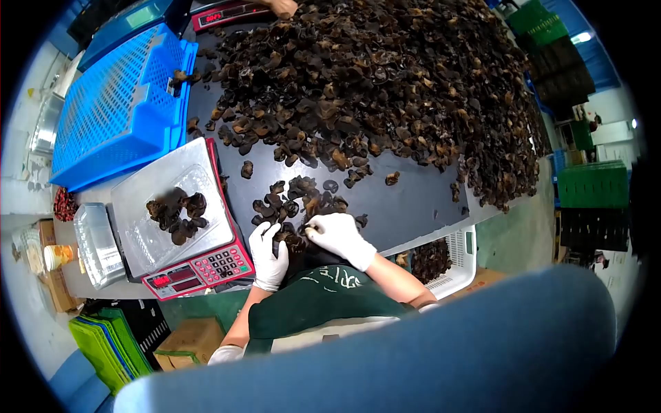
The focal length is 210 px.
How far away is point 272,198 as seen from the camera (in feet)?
1.516

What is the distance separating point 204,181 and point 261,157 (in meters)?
0.165

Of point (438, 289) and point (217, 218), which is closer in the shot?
point (217, 218)

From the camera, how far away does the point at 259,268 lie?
15.87 inches

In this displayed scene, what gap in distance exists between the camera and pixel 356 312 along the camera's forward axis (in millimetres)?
238

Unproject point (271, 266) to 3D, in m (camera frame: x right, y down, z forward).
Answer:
(-0.100, 0.112, 0.396)

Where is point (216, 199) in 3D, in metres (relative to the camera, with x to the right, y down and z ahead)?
(-0.199, -0.018, 0.361)

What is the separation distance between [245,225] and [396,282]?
1.148 ft

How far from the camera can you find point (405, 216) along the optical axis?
53.3cm

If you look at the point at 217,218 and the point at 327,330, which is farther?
the point at 217,218

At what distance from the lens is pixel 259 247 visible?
1.340ft

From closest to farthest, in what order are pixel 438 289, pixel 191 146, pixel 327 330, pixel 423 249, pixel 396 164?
1. pixel 327 330
2. pixel 191 146
3. pixel 396 164
4. pixel 438 289
5. pixel 423 249

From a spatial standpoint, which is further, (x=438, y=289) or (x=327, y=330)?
(x=438, y=289)

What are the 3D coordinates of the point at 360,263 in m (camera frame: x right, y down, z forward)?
(0.072, 0.104, 0.393)

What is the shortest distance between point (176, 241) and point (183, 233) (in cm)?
2.8

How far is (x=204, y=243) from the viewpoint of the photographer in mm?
360

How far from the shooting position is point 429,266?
0.956m

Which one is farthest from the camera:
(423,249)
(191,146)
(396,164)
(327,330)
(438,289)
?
(423,249)

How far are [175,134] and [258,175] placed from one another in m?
0.263

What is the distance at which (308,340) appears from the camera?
0.231 m

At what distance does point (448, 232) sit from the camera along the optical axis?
560 mm

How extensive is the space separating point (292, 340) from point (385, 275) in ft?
0.745

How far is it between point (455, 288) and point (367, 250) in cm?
76.6
